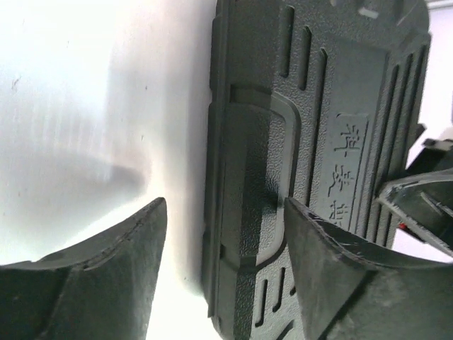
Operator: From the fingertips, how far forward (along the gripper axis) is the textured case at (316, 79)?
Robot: ~5.7 cm
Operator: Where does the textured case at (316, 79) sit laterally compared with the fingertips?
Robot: Right: 5.2 cm
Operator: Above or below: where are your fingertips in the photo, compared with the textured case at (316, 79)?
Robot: Below
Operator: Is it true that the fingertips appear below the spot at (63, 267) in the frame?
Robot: No
